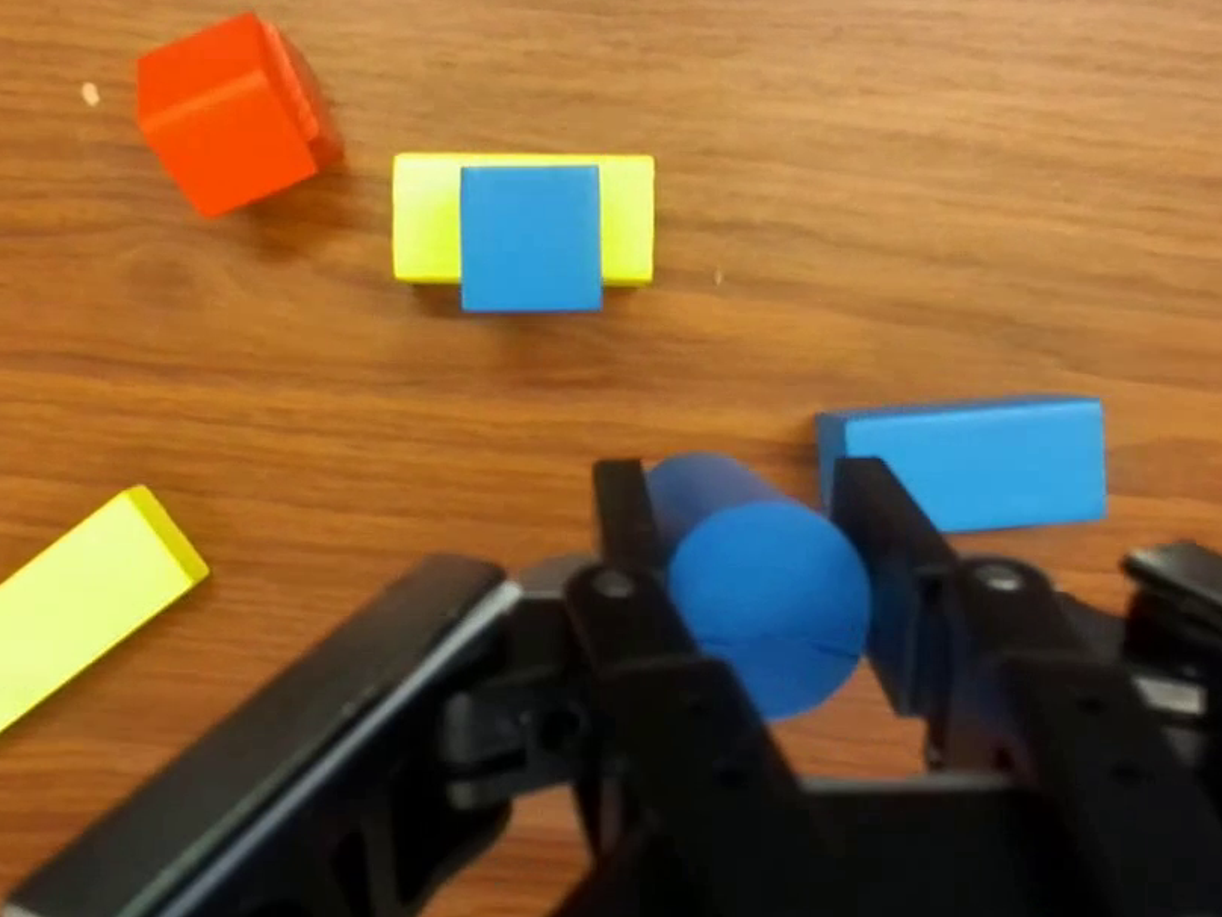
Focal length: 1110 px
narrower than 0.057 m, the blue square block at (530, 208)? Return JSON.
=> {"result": true}
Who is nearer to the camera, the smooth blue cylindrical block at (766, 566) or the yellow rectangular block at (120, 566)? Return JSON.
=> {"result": "smooth blue cylindrical block"}
